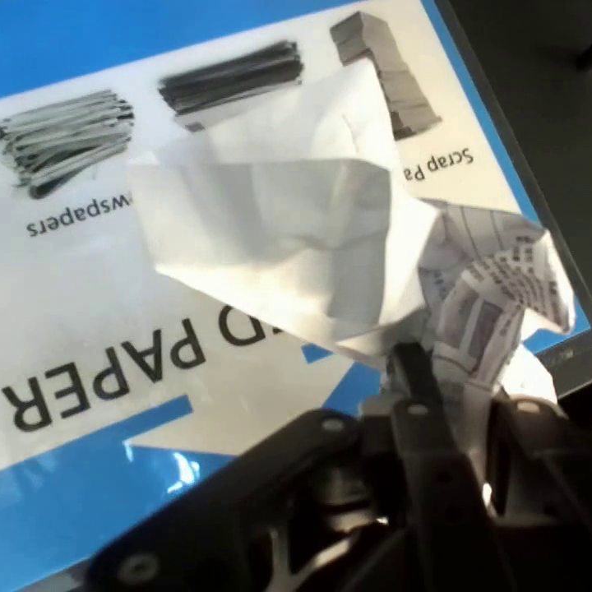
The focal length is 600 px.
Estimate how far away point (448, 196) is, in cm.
25.4
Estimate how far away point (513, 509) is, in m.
0.126
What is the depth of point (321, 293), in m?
0.159
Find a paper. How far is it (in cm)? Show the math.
Position in the image: (284, 220)
Edge pixels: (193, 134), (574, 309)
Apparent size = √((574 - 193)² + (309 - 134)²) = 419 px
Real size ≈ 10.3 cm
Distance = focal length × real size / apparent size = 600 × 10.3 / 419 = 14.7 cm
